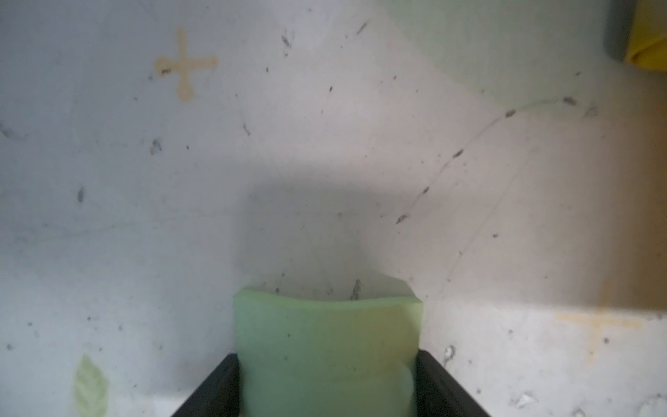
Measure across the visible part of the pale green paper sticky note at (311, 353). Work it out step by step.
Actual span ≈ 6.4 cm
Opposite edges: (237, 353), (417, 353)
Apparent span = 417 - 237 = 180 px
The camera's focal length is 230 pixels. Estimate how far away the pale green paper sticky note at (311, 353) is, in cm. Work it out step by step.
Distance = focal length * actual span / apparent span = 230 * 6.4 / 180 = 8.2 cm
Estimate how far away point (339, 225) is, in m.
0.091
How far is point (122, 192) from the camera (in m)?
0.091
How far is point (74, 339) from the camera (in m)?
0.097
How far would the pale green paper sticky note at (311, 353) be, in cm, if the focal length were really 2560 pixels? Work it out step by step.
Distance = focal length * actual span / apparent span = 2560 * 6.4 / 180 = 91.0 cm
